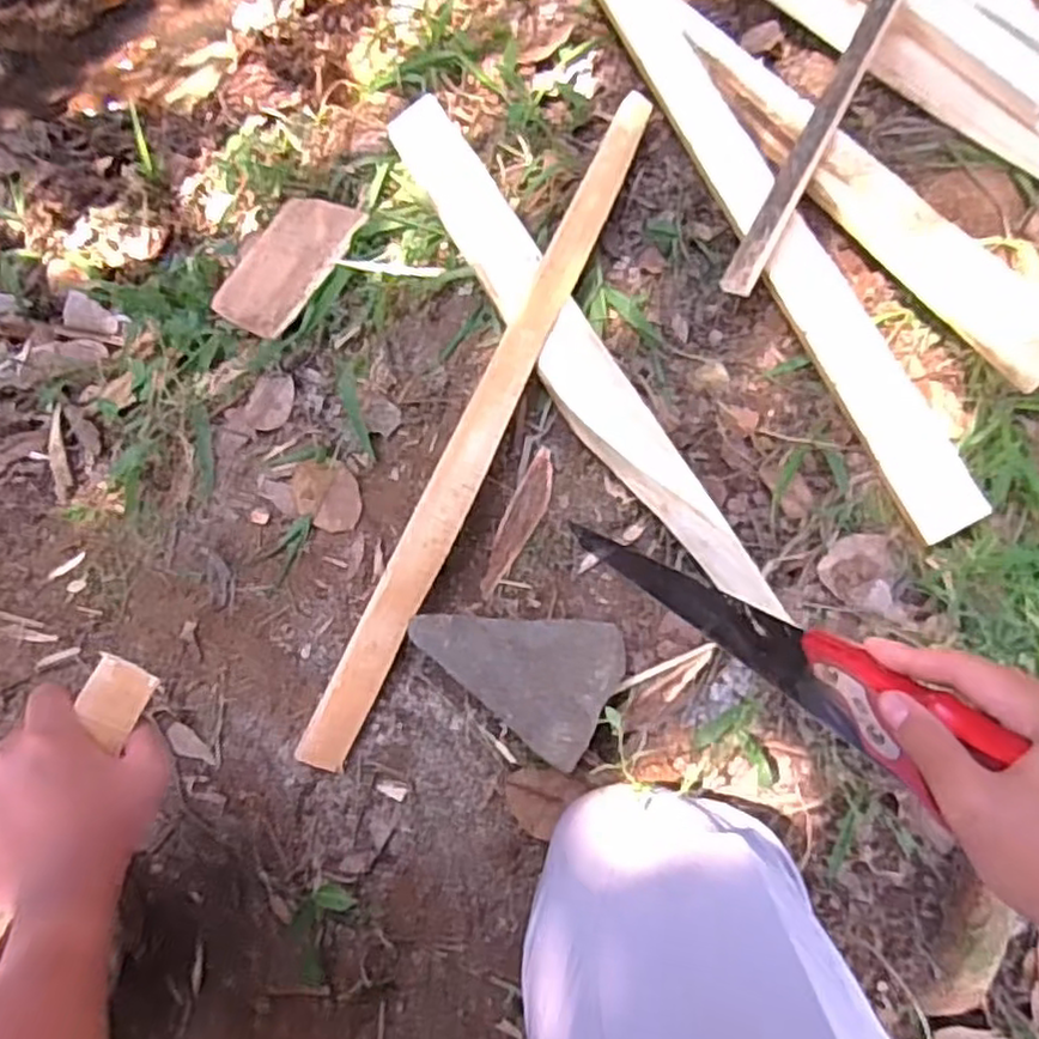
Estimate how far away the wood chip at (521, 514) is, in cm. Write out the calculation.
Edge pixels: (550, 452), (482, 596)
Real size ≈ 15.1 cm
Size in the image = √((550 - 482)² + (596 - 452)²) = 159 px
Focal length ≈ 810 px
Distance from the camera = focal length · real size / size in the image = 810 · 15.1 / 159 = 76.9 cm
